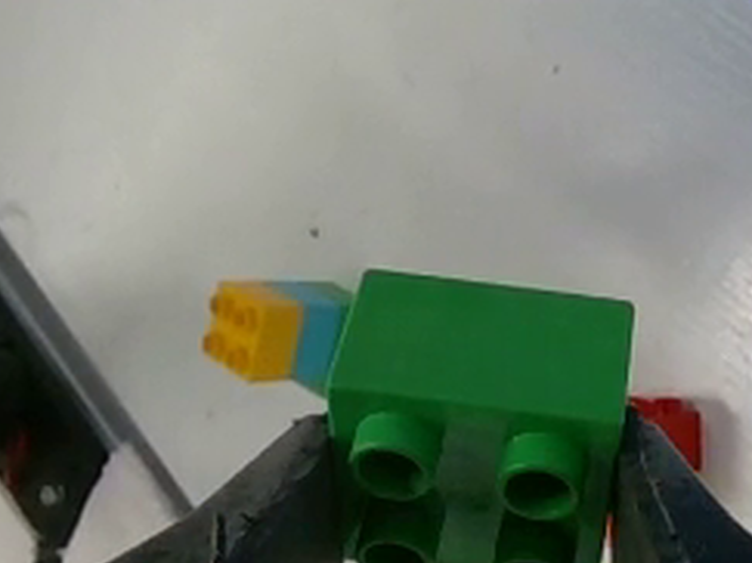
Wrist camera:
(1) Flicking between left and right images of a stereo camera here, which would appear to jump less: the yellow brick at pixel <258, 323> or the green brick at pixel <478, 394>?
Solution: the yellow brick
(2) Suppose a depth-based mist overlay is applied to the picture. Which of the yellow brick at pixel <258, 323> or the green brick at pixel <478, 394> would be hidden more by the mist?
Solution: the yellow brick
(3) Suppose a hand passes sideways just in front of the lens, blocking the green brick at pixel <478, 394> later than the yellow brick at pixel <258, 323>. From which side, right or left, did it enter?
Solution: left
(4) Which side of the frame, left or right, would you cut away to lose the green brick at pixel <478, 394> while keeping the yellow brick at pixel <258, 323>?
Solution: right
